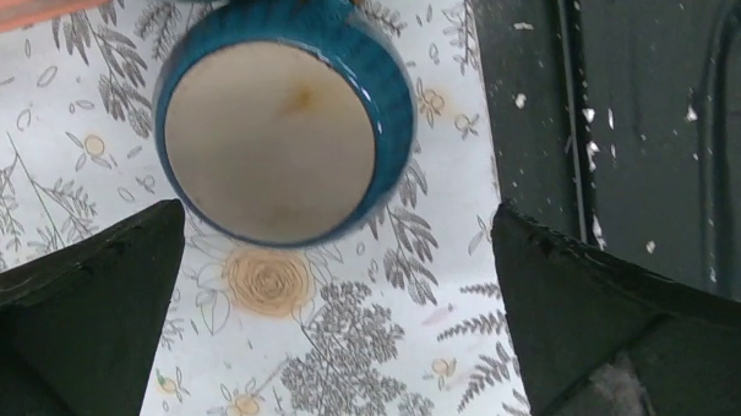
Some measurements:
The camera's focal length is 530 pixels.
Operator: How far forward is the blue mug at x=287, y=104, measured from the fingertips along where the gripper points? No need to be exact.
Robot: 0.02 m.
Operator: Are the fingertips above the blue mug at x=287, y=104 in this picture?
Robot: No.
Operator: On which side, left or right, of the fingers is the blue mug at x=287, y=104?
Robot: Left.
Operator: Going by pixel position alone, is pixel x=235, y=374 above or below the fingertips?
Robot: Below.
